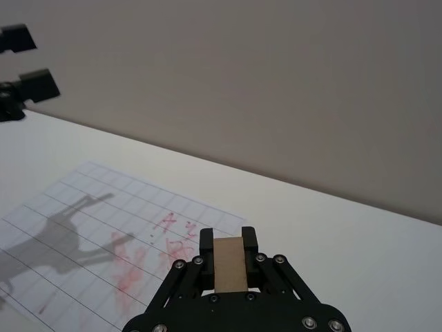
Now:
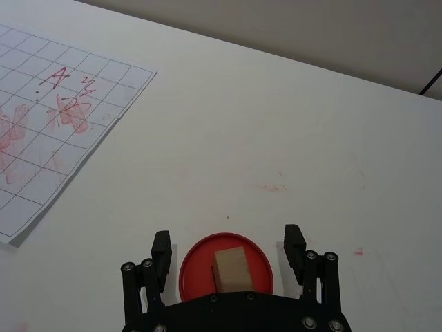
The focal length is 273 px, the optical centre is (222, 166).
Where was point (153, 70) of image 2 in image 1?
[243, 216]
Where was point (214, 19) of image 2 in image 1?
[292, 170]
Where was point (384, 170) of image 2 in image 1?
out of view
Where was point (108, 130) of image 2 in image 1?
hidden
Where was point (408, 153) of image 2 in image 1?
out of view
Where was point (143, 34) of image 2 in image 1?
[233, 182]
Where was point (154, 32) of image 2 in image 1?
[241, 181]
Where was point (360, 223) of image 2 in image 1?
out of view
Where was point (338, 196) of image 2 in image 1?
out of view
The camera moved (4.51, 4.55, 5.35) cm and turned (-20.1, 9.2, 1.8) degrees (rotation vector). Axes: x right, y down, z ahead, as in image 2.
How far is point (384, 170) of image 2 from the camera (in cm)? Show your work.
Match in image 1: out of view, so can't triangulate
Depth by eye ≈ 25.5 cm
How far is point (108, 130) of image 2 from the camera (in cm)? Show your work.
Match in image 1: hidden, so can't triangulate
Depth by eye ≈ 24.8 cm
